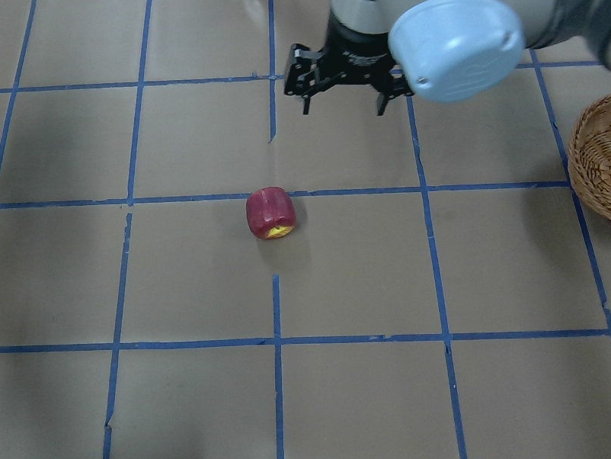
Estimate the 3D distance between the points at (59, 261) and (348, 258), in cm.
46.3
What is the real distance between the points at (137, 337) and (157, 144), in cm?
33.5
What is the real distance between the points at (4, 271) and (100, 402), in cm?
26.9
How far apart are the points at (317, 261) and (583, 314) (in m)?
0.393
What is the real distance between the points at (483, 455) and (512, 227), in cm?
33.8
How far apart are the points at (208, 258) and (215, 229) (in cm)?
5.1
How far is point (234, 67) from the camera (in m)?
0.992
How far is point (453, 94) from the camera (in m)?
0.373
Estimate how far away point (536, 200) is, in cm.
85.9
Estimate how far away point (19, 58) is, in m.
1.037
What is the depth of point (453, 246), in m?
0.833
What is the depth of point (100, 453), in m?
0.737
